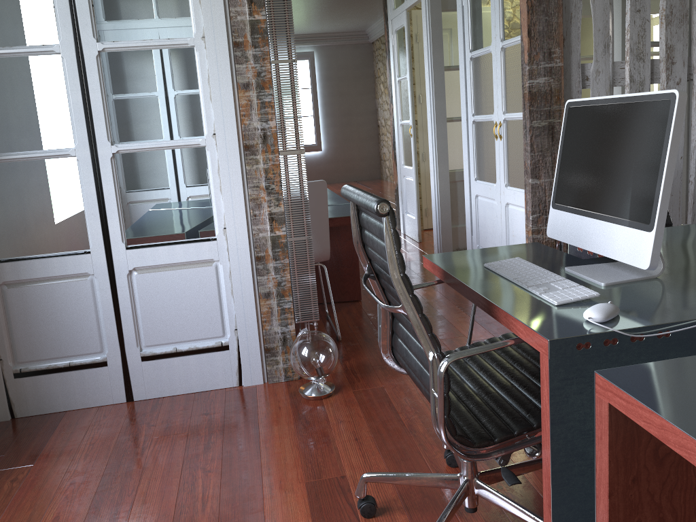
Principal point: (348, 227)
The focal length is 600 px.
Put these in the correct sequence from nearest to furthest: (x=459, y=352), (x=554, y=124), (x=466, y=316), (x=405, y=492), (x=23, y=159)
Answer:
(x=459, y=352) → (x=405, y=492) → (x=23, y=159) → (x=554, y=124) → (x=466, y=316)

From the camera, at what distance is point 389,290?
1.71m

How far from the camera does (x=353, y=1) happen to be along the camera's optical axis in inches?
357

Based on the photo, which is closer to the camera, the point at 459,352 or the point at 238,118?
the point at 459,352

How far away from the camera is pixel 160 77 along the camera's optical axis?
2.62m

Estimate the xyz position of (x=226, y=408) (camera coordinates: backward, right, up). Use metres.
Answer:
(-2.66, -0.54, -0.80)

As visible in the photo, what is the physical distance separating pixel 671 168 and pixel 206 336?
212cm

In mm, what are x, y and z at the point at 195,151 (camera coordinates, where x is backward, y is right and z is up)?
(-2691, -682, 337)

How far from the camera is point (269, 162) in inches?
107

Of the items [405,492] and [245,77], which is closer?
[405,492]

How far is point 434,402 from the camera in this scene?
142 cm

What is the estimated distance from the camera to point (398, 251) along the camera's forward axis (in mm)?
1367

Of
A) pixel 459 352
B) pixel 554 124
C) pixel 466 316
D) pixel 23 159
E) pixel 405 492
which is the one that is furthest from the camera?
pixel 466 316

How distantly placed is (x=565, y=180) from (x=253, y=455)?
4.88ft

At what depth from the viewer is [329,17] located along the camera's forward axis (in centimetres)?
1025

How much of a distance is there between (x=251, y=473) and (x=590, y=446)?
1284mm

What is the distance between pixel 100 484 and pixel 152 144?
1375mm

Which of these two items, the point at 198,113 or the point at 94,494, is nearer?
the point at 94,494

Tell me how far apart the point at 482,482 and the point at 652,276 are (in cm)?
74

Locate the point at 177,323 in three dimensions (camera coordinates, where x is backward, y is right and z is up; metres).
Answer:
(-2.79, -0.79, -0.44)

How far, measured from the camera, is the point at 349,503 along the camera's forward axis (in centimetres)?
193

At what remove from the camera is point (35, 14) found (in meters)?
2.49

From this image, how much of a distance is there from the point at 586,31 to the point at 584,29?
44 mm
